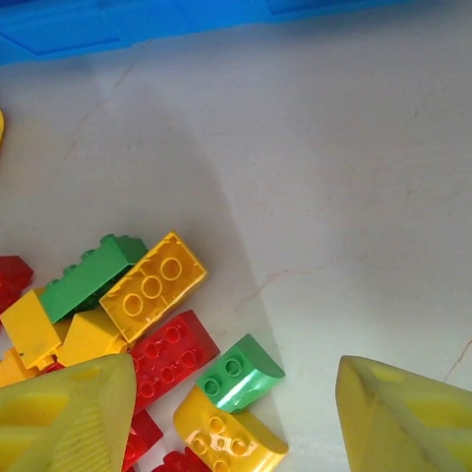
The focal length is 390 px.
in-plane offset from the gripper's centerline to the small green brick at (238,375): right by 0.1 inches; down by 3.1 inches
lateral gap from the gripper to the red brick at (168,357): left by 1.5 inches
gripper lateral delta to the yellow brick at (152,287): left by 1.9 inches
